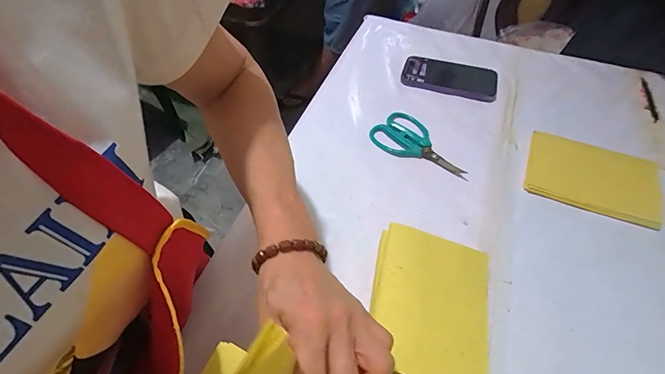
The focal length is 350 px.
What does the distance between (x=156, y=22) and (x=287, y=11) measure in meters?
1.685

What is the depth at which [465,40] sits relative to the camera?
73.5cm

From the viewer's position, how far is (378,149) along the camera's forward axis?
540mm

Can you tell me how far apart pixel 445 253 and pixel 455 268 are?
19mm

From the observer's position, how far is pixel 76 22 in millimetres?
157

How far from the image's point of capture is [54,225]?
0.158m

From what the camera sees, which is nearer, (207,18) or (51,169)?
(51,169)

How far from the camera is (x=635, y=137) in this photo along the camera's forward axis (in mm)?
640

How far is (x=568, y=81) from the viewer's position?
69.1 centimetres

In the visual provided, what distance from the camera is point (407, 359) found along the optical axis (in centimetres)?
30.8

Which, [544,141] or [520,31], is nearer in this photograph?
[544,141]

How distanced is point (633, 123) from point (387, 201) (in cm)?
50.3

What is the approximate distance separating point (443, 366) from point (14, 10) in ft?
1.176

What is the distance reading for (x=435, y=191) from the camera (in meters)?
0.488

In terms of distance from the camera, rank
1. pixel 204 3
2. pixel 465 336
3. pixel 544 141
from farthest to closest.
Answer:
pixel 544 141, pixel 465 336, pixel 204 3

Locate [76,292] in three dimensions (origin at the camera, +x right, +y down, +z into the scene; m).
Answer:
(-0.119, 0.049, 0.164)

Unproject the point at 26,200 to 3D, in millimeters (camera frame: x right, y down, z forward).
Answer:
(-131, 6, 151)

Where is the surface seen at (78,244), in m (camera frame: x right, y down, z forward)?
(-0.118, 0.027, 0.164)

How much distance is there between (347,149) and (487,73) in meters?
0.318

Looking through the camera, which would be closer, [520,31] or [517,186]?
[517,186]

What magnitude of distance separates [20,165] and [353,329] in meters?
0.194

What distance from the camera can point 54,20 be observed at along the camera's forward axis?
150 mm

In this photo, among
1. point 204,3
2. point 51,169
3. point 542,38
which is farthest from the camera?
point 542,38
